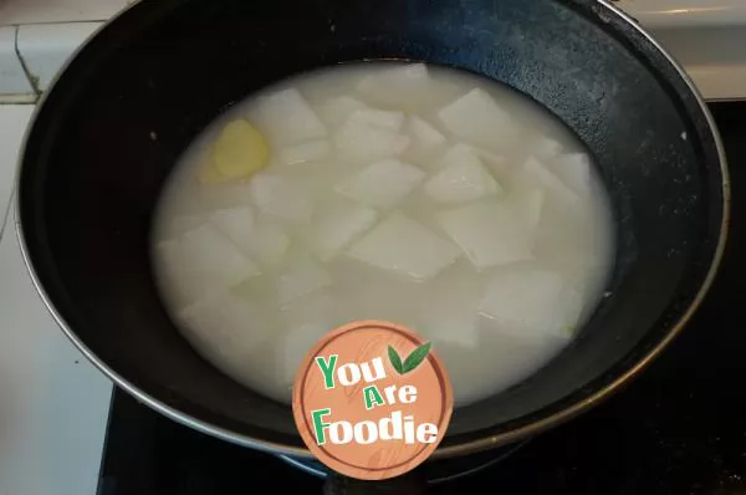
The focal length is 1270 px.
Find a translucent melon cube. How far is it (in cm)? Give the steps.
Location: (404, 249)
Endpoints: (354, 243), (458, 256)
Size in the image = sqrt((458 - 354)**2 + (256 - 243)**2) = 105 px
Actual size ~ 4.7 cm
Depth = focal length * actual size / size in the image = 1270 * 4.7 / 105 = 56.8 cm
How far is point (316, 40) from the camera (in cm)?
63.3
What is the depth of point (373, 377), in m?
0.479
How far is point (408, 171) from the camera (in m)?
0.602
